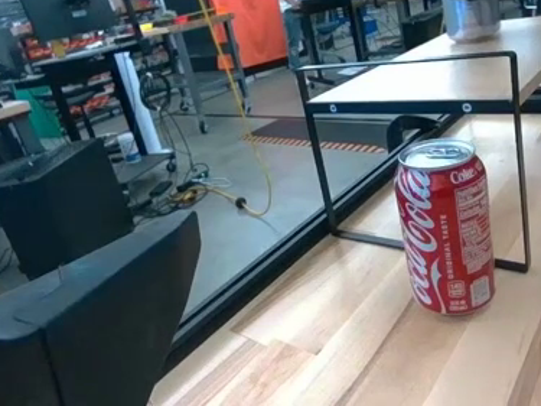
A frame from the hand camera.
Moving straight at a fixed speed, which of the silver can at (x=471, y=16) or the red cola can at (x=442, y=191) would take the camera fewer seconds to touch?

The red cola can.

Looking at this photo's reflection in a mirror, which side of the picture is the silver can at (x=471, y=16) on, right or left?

Left.

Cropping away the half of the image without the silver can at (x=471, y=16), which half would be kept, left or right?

Right.

